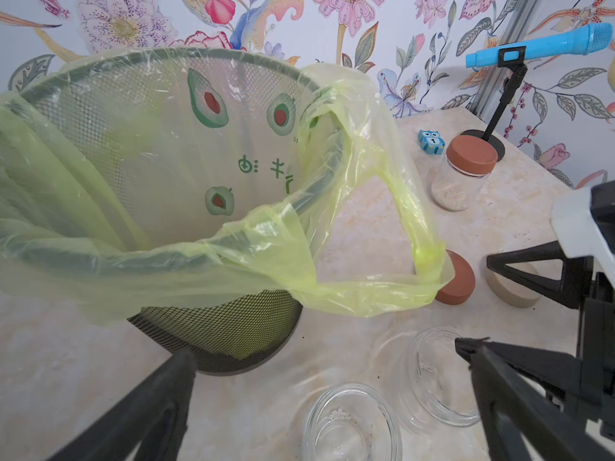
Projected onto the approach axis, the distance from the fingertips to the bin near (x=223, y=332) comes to 116 millimeters.
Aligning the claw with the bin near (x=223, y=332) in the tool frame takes 100 millimeters left and 120 millimeters down.
